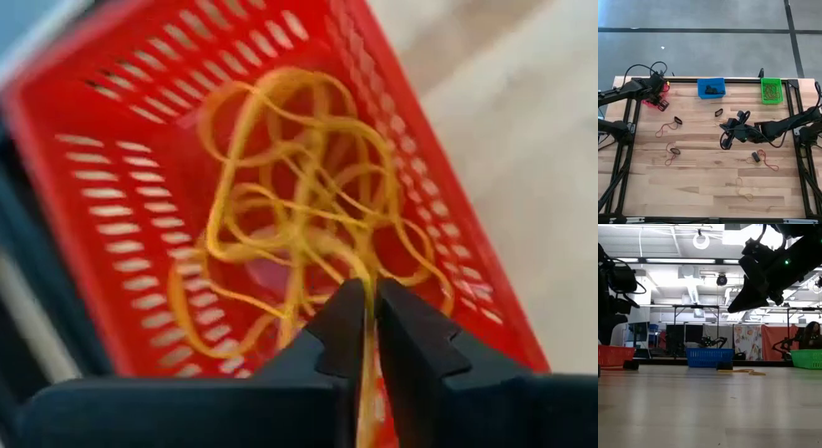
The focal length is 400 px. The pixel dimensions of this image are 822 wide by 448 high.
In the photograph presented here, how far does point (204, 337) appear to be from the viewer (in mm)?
155

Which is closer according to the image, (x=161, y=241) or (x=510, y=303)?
(x=510, y=303)

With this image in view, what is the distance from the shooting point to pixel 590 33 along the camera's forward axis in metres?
0.138

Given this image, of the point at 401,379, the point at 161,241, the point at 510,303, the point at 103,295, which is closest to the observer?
the point at 401,379

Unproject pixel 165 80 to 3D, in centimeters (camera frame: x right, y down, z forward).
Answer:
(-4.9, -5.4, 15.5)

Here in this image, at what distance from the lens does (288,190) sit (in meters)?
0.166

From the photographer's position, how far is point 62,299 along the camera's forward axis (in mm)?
179

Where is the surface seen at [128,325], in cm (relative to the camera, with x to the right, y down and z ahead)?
(-5.4, 3.3, 13.4)

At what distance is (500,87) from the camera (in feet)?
0.484

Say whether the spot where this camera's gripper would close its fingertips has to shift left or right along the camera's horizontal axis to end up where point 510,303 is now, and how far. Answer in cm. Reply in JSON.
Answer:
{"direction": "right", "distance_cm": 3.3}

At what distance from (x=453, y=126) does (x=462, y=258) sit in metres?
0.062

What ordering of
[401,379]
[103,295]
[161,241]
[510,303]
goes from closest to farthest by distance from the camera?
1. [401,379]
2. [510,303]
3. [103,295]
4. [161,241]

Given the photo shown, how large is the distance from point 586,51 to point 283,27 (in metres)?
0.112

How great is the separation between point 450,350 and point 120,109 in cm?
14.8

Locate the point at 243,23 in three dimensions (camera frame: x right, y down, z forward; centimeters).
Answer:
(-1.9, -7.0, 14.3)

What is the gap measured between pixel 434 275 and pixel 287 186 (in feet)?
0.223

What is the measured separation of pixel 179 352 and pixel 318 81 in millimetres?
115

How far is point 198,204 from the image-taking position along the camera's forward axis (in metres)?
0.178

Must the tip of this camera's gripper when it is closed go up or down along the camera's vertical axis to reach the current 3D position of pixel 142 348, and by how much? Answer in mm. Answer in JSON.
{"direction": "down", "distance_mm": 20}

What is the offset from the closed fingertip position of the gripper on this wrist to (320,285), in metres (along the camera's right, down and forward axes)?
(-0.011, 0.005, 0.055)

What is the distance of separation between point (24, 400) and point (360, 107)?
0.641 feet

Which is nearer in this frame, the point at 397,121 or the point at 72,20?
the point at 397,121

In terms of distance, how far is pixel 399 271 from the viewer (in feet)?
0.511

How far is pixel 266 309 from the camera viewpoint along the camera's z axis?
6.51 inches

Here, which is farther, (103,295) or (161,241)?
(161,241)

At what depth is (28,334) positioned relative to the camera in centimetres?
20.4

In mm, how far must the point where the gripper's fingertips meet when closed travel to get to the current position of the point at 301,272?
58
